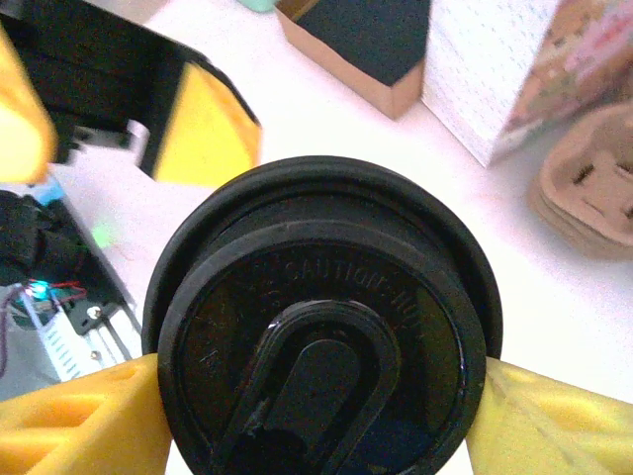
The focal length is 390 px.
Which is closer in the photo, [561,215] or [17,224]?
[561,215]

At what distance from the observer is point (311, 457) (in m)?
0.084

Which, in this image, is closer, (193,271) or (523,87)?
(193,271)

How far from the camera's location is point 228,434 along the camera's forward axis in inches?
3.23

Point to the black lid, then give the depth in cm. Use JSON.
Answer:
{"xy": [320, 327], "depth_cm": 7.8}

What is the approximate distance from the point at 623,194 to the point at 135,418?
397 mm

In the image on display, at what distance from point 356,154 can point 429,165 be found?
0.275 feet

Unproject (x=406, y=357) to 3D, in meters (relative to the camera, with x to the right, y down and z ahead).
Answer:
(0.019, 0.025, 0.080)

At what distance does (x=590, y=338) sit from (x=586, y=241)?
3.94 inches

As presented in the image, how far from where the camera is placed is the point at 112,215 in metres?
0.517

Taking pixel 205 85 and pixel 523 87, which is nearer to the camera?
pixel 205 85

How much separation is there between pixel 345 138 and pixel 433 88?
11.2cm

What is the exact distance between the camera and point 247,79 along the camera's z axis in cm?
52.7

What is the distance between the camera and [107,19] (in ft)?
0.510

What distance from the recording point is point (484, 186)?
40.6 cm

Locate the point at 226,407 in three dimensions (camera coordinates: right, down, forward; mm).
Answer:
(-19, 37, 84)

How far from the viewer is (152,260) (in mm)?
483

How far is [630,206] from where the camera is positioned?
1.063 feet
